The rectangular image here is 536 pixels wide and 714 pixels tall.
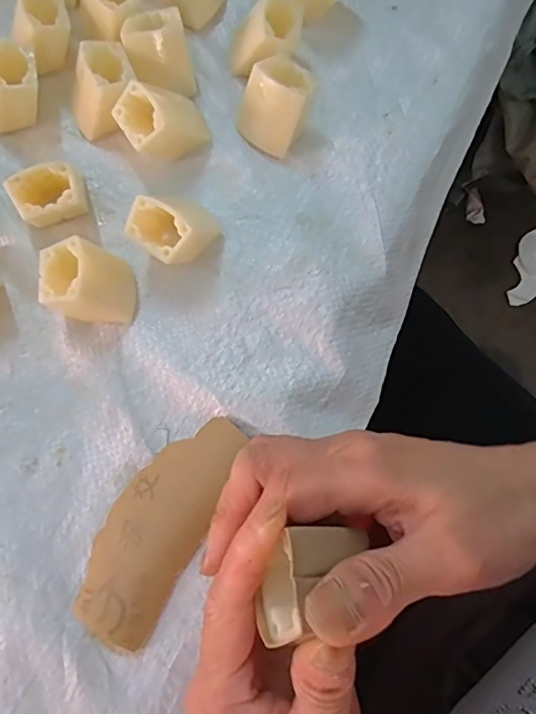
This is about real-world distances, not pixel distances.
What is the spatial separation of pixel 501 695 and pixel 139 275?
0.919 ft

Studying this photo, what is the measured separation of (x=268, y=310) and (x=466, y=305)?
2.794ft

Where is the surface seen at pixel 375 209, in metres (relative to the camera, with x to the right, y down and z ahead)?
(0.063, -0.087, 0.310)

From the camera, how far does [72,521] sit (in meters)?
0.268

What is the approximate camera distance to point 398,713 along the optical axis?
1.042 ft

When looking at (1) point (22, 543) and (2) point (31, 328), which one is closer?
(1) point (22, 543)

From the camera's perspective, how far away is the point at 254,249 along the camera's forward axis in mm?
304

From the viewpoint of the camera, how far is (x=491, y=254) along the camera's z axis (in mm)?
1073

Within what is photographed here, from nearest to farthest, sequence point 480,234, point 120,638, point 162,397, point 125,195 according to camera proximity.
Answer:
point 120,638
point 162,397
point 125,195
point 480,234

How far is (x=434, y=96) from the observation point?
0.331 m

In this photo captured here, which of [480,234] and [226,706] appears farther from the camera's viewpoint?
[480,234]

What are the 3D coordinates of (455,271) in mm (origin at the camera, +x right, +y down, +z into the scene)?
(377, -171, 1056)

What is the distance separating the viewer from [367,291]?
0.302 metres

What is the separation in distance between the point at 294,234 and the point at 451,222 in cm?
88.7

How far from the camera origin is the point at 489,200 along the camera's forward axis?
107.9 centimetres

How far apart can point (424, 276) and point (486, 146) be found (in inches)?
9.93

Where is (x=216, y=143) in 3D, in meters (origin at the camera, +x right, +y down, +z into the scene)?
(-0.031, -0.129, 0.320)

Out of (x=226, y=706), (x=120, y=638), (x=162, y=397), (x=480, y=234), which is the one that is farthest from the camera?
(x=480, y=234)

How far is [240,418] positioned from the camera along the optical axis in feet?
0.910

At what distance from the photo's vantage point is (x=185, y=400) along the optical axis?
0.282 m

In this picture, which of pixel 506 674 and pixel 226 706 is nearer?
pixel 226 706

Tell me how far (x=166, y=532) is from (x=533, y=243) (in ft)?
3.488

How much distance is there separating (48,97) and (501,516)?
34.3 centimetres
